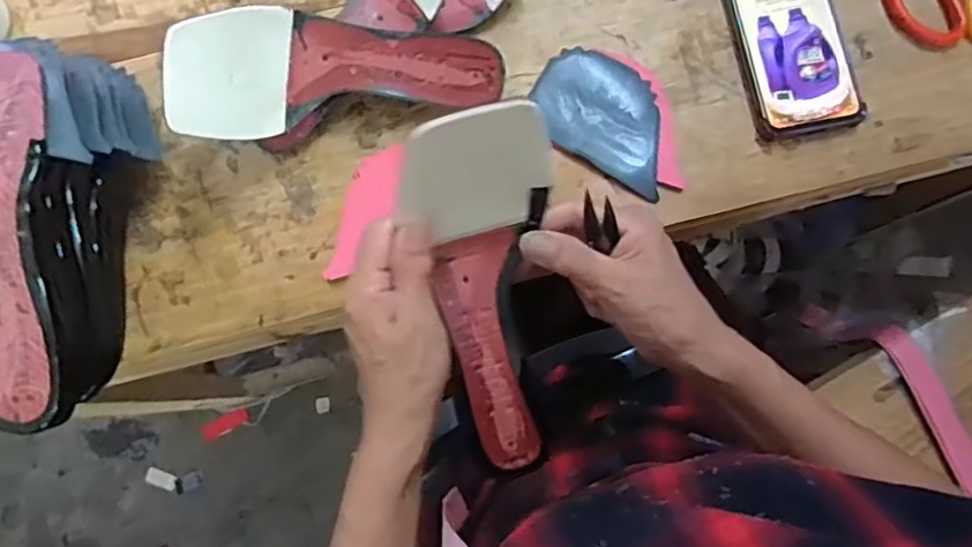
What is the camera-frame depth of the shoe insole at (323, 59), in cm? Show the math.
Edge pixels: (163, 74), (503, 74)
Actual span across the view: about 24.3 cm
Apparent span = 503 - 163 = 340 px
Focal length: about 660 px
Distance = focal length * actual span / apparent span = 660 * 24.3 / 340 = 47.2 cm
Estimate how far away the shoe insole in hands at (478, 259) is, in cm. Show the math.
Edge pixels: (514, 99), (503, 469)
Actual span across the view: about 21.9 cm
Apparent span = sqrt((514 - 503)^2 + (469 - 99)^2) = 370 px
Distance = focal length * actual span / apparent span = 660 * 21.9 / 370 = 39.1 cm
